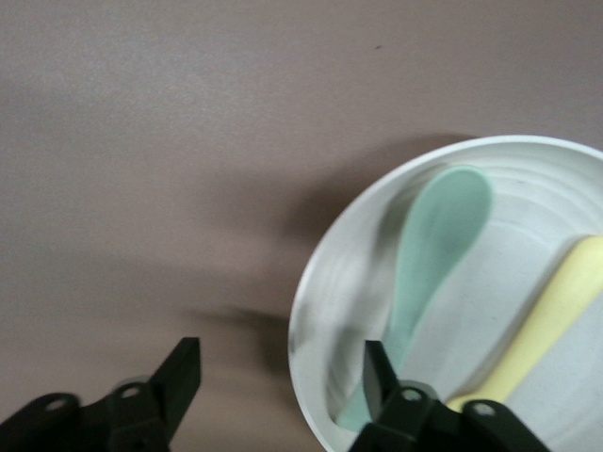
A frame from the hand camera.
Q: When you look at this picture and think about how far things are from the camera, which would you say is nearer, the surface at [301, 401] or the surface at [106, 424]?
A: The surface at [106, 424]
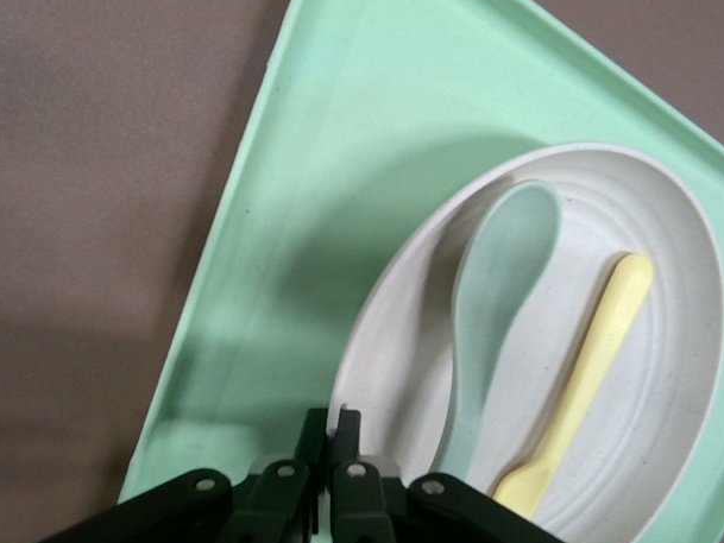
Q: When you look at this picture and think about how far things are from the camera, which would you say is nearer, the surface at [442, 408] or the surface at [165, 27]?
A: The surface at [165, 27]
